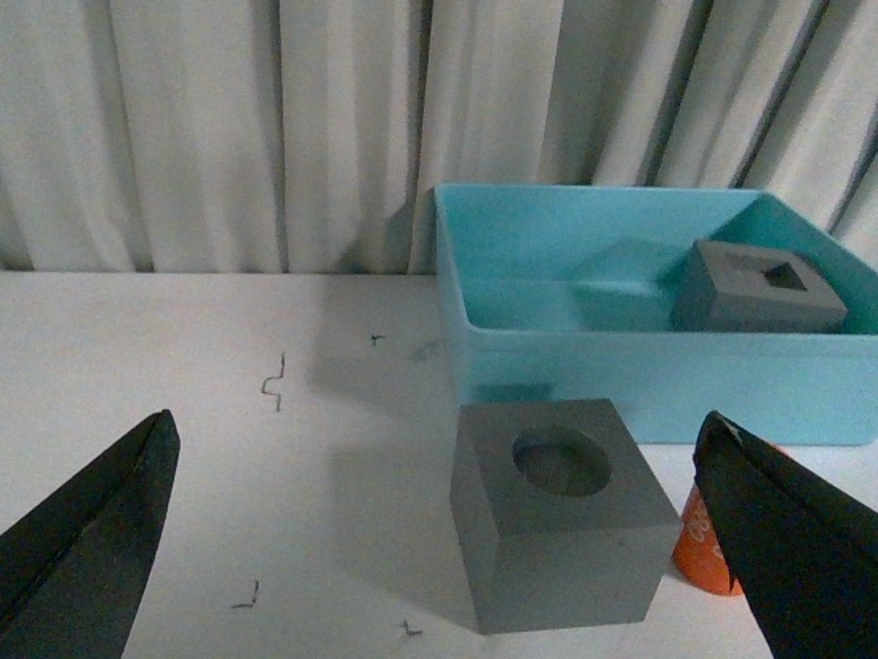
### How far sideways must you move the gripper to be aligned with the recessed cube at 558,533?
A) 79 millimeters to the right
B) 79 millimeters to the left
A) 79 millimeters to the right

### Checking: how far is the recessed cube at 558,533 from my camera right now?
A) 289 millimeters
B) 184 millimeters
A) 289 millimeters

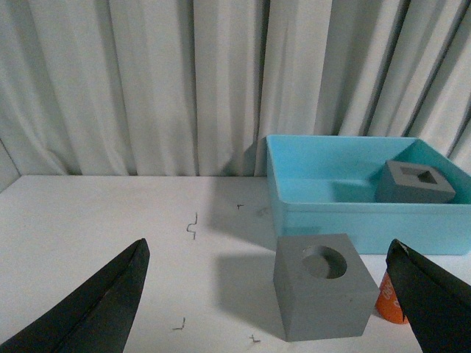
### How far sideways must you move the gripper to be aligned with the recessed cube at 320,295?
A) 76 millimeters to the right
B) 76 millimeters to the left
A) 76 millimeters to the right

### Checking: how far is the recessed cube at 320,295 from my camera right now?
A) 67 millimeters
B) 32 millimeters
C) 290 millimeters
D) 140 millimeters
C) 290 millimeters

